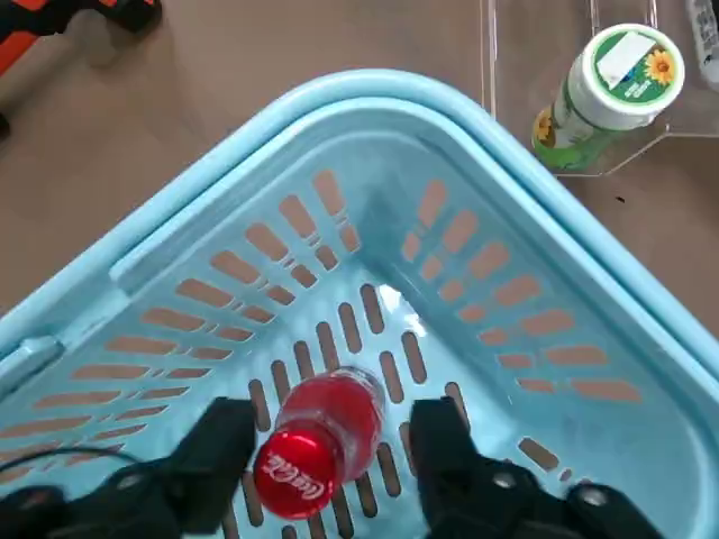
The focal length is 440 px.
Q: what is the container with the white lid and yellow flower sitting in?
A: a clear plastic tray
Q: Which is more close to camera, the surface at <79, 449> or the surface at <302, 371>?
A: the surface at <79, 449>
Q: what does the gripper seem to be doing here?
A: it seems to be picking up or putting down a coca-cola bottle in a light blue basket.
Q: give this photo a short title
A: red soda bottle in a blue basket
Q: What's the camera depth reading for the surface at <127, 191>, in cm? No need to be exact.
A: 36 centimeters
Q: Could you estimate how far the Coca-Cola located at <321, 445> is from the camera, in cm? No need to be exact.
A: 14 centimeters
